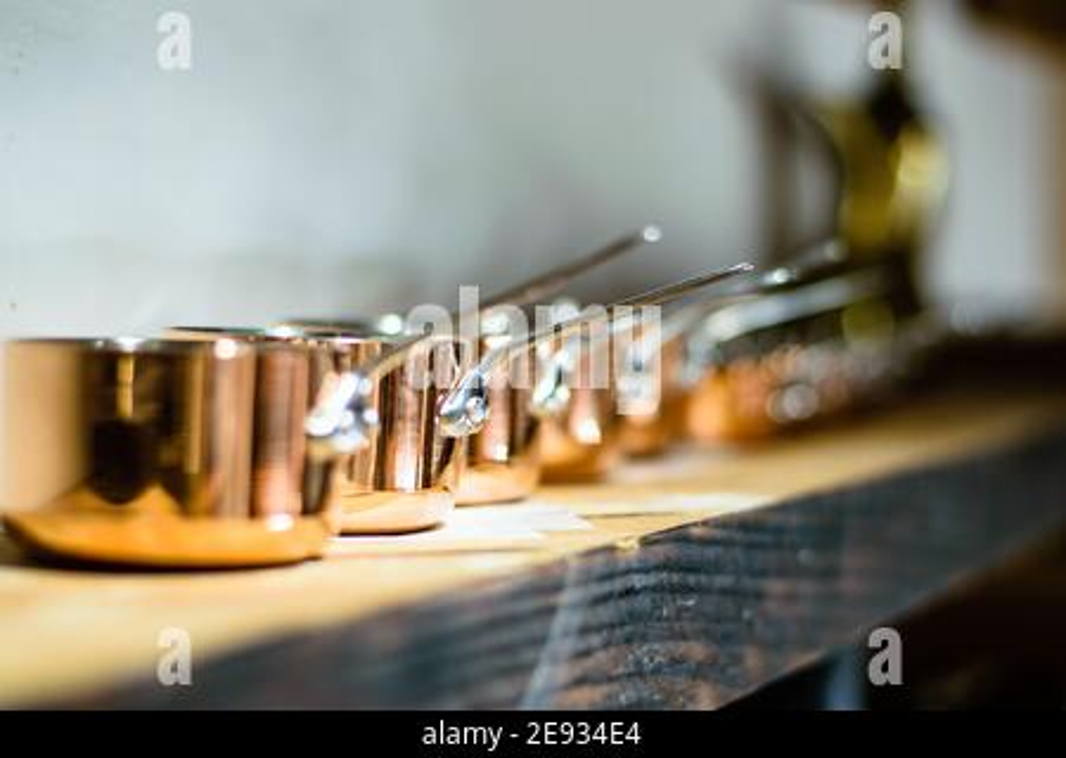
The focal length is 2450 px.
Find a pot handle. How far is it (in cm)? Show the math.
Location: (474, 380)
Edges: (439, 410), (749, 264)
Size in pixels = √((749 - 439)² + (410 - 264)²) = 343 px
True size ≈ 10.0 cm
Depth = focal length · true size / size in pixels = 2450 · 10.0 / 343 = 71.4 cm
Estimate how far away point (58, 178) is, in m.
0.787
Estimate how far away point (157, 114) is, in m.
0.834
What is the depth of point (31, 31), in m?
0.770
